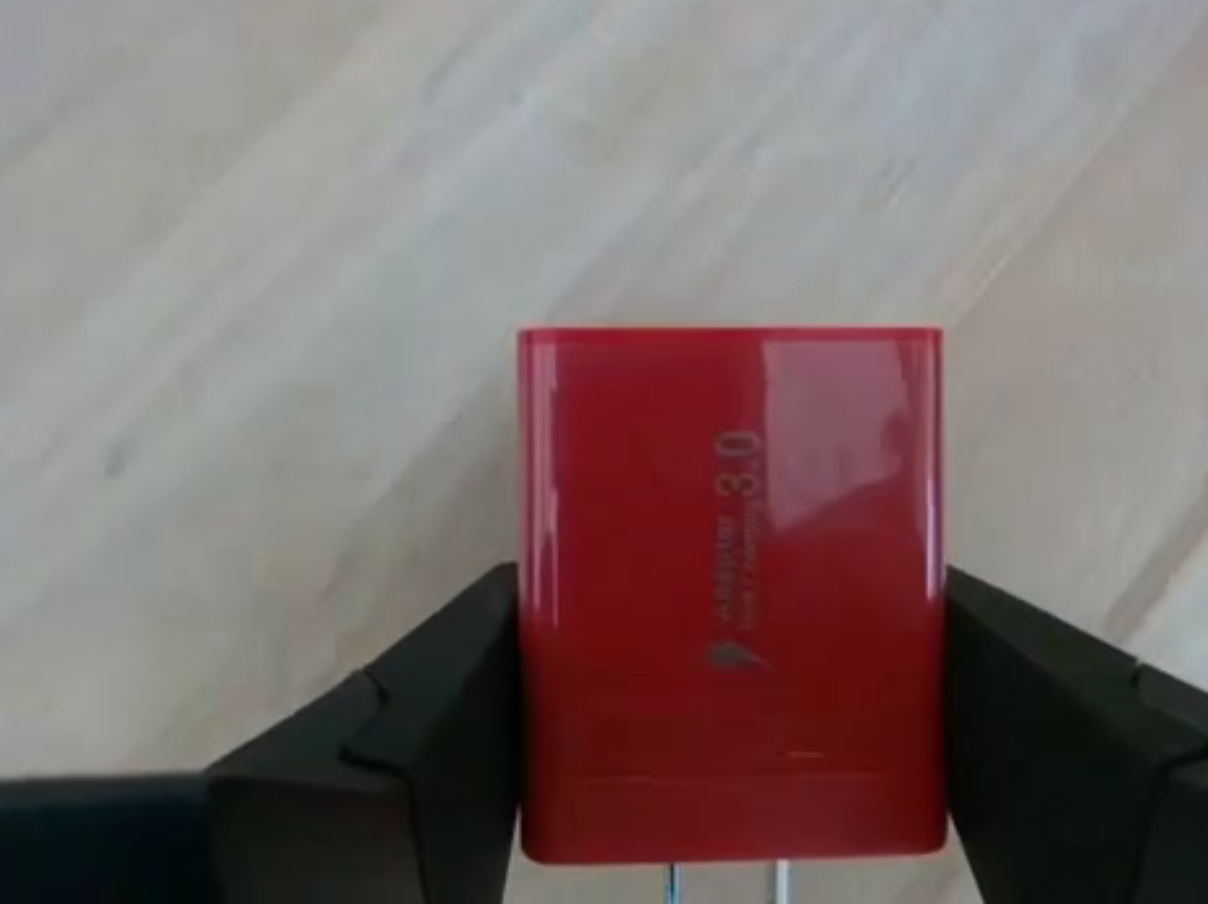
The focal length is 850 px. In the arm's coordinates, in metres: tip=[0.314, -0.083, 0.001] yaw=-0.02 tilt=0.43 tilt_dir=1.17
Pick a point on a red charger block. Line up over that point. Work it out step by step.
Red charger block: at (729, 564)
Going straight down, the gripper lands at: (714, 589)
Gap right in the picture: about -0.005 m
Gap up in the picture: about 0.006 m
Picture right, in the arm's axes = (cos(yaw), sin(yaw)) = (cos(-0.02), sin(-0.02)) = (1.000, -0.020)
Picture up, in the arm's axes = (-sin(yaw), cos(yaw)) = (0.020, 1.000)
Move = gap right * picture right + gap up * picture up = -0.005 * (1.000, -0.020) + 0.006 * (0.020, 1.000) = (-0.005, 0.006) m
Target = tip + move = (0.314, -0.083) + (-0.005, 0.006) = (0.309, -0.077) m
Length of the move = sqrt((-0.005)^2 + 0.006^2) = 0.008 m
Already lined up (within 0.02 m)? 0.008 < 0.02, so yes
